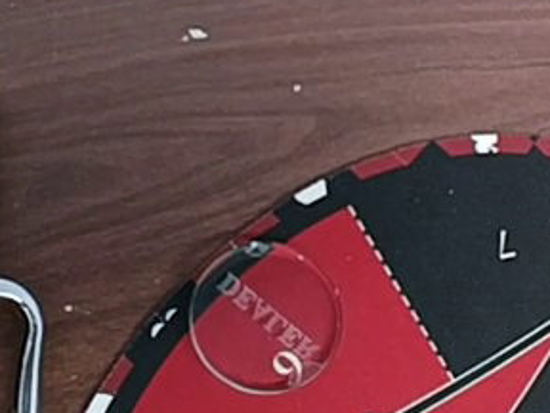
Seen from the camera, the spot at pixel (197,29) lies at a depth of 11.9 inches.
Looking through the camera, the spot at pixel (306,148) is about 11.4 inches away.
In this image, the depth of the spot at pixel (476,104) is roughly 12.5 inches.
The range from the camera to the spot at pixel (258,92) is 11.6 inches.
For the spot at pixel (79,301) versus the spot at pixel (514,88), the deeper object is the spot at pixel (514,88).
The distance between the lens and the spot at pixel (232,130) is 11.3 inches.
